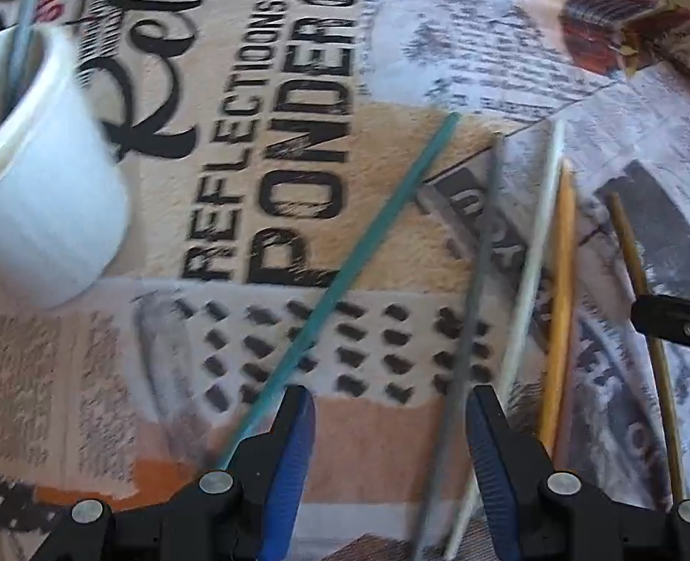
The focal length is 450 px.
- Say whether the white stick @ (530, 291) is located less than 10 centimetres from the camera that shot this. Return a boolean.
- False
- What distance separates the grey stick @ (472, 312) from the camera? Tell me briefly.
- 18.4 centimetres or so.
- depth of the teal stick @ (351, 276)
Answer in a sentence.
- I'd say 18.6 centimetres.
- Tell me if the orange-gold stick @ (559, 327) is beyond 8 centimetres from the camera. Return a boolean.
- True
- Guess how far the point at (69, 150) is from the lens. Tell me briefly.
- Around 13.0 centimetres.
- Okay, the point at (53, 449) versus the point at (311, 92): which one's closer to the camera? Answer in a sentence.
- Pretty sure it's the point at (53, 449).
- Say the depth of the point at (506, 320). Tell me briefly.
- 18.4 centimetres or so.
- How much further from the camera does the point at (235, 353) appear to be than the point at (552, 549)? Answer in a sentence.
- The point at (235, 353) sits 11.1 centimetres further back.
